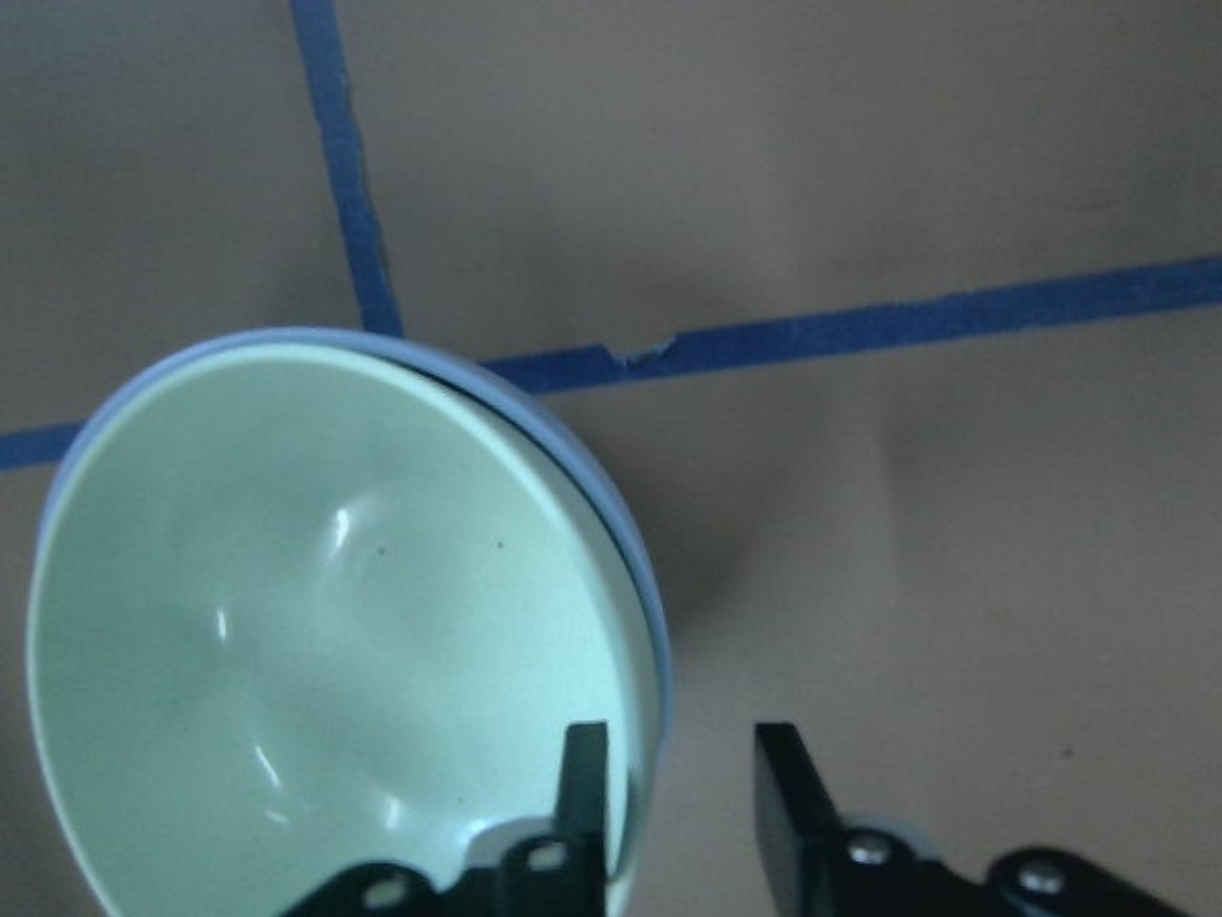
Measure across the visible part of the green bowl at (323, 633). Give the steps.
Real size ≈ 12.8 cm
Edges: (27, 622), (665, 622)
Size in the image = 665 − 27 = 638 px
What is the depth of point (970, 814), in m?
0.222
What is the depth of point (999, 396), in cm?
19.3
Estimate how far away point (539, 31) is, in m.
0.189
